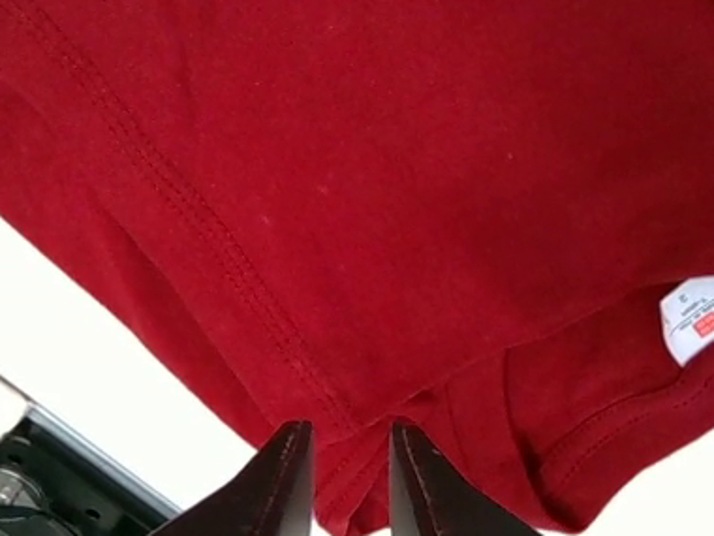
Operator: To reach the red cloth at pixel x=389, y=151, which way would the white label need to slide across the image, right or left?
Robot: Left
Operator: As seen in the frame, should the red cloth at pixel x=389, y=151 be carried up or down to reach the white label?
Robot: Down
